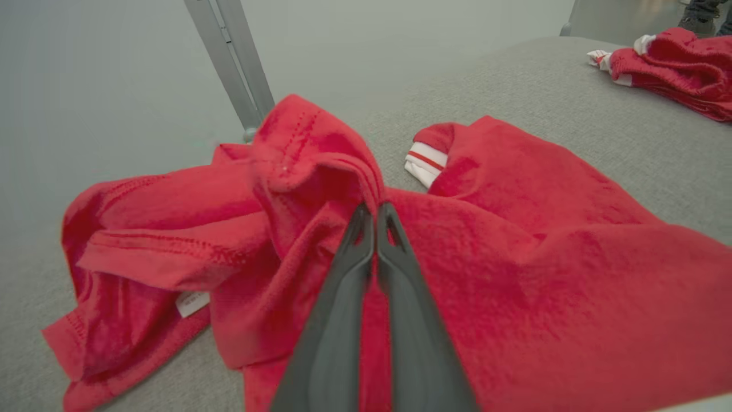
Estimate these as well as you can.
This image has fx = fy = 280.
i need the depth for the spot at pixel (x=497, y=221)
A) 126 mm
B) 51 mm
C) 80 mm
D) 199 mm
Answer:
A)
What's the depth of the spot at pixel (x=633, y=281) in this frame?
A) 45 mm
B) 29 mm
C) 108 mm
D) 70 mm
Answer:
C)
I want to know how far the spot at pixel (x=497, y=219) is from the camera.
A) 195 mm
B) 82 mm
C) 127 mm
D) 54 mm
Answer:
C)
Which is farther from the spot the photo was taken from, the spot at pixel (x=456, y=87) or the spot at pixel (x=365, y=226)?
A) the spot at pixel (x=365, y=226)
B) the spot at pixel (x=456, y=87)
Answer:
B)
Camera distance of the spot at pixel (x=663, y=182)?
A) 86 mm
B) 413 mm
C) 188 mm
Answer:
C)
